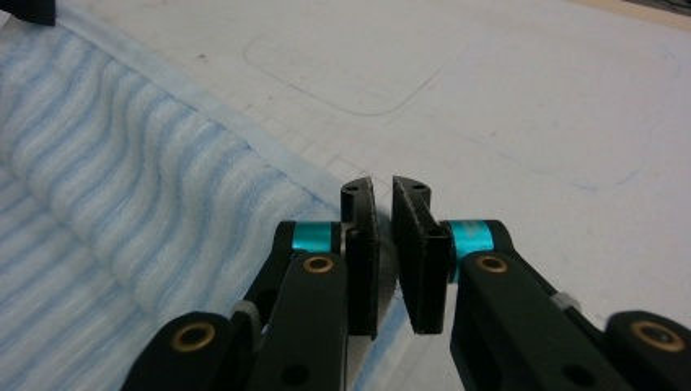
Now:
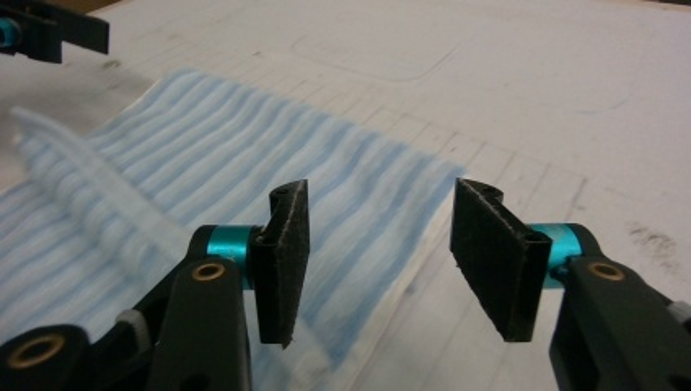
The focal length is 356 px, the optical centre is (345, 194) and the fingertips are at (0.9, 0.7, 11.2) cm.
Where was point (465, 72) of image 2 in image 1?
[446, 109]
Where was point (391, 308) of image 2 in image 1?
out of view
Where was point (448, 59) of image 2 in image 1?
[429, 87]
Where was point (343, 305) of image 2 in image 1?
out of view
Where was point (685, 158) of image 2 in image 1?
out of view
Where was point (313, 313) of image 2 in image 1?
out of view
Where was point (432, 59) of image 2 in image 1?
[410, 85]
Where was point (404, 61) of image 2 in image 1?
[376, 84]
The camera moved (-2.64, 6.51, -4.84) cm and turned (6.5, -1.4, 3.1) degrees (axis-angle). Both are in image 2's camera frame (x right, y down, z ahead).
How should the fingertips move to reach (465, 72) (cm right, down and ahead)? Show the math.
Match in image 1: (446, 109)
Lens distortion: small
Corrected for the turn = (446, 109) rotated by (-6.5, 1.4, -3.1) degrees = (450, 145)
Parallax in y = 145 - 72 = 73 px
Pixels from centre = 145 - 194 = -49 px
Depth = (focal length * move down - pixels from centre * move ahead) / parallax = (356 * 6.51 - (-49) * (-4.84)) / 73 = (2317.56 - 237.16) / 73 = 2080.4 / 73 = 28.5 cm
Right of the camera ≈ 9.7 cm
Down from the camera ≈ -9.9 cm
Offset = (right, down, depth) - fingertips = (9.7, -9.9, 28.5) - (0.9, 0.7, 11.2) = (8.8, -10.6, 17.3) cm
Between the fingers? no
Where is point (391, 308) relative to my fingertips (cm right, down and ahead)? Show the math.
Match in image 1: out of view, so can't triangulate
Estimated depth ≈ 15.5 cm
Right of the camera = (x - centre x) * depth / focal length = (391 - 345) * 15.5 / 356 = 2.0 cm
Down from the camera = (y - centre y) * depth / focal length = (308 - 194) * 15.5 / 356 = 5.0 cm
Offset = (right, down, depth) - fingertips = (2.0, 5.0, 15.5) - (0.9, 0.7, 11.2) = (1.1, 4.3, 4.3) cm
Between the fingers? no
